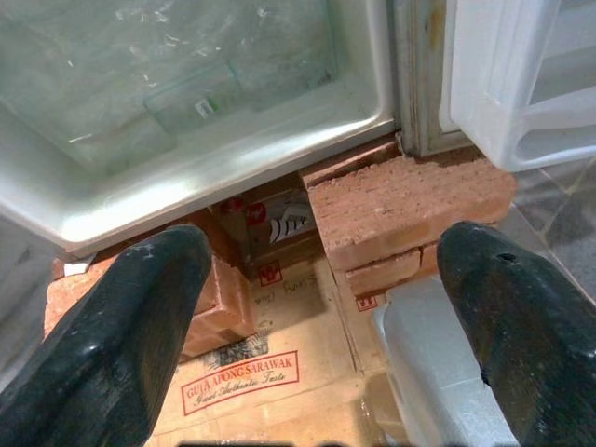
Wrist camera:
Camera distance of the point at x=543, y=215, in mm? No need to be exact. Number only.
541
Tell me the depth offset from the point at x=53, y=20 to the point at x=367, y=321. Use mm. No need to be exact. Number only.
188
In the actual world, the point at x=370, y=219 is how far from the point at x=53, y=20, in mm? No need to be exact. Number only.
350
distance camera the point at x=506, y=155
Use mm. No need to be exact. Number only.
266
Which has more distance from the camera: the point at x=370, y=219 or the point at x=511, y=368?
point at x=370, y=219
Can you tell how far the point at x=321, y=109 is from the camera, in mm? No need to be exact. Number only.
433
